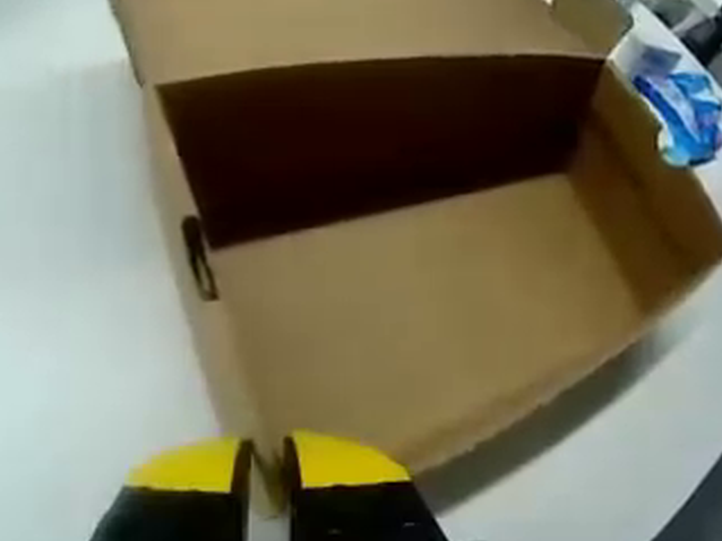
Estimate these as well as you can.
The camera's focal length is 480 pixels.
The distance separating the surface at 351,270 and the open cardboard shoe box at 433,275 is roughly five centimetres.
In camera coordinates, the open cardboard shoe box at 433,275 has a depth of twenty-five centimetres.
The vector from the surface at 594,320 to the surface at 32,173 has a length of thirty-four centimetres.
